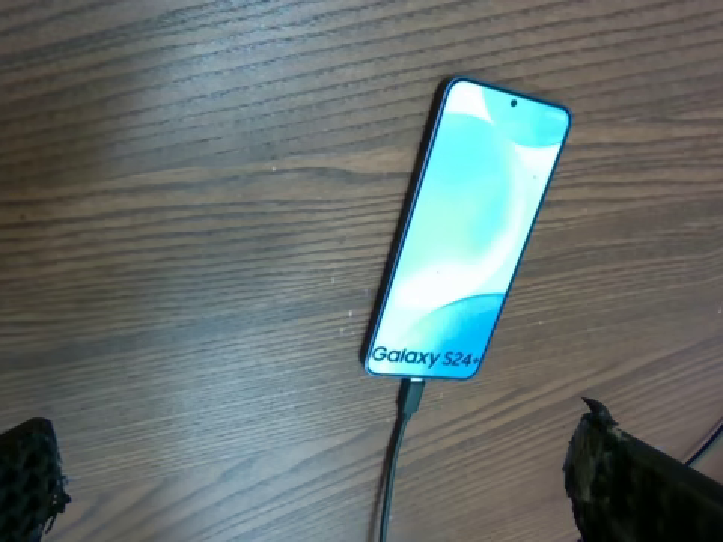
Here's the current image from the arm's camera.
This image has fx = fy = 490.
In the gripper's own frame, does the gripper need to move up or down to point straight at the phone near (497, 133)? up
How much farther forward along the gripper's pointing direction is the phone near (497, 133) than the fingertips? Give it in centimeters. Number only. 17.2
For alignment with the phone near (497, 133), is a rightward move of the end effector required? yes
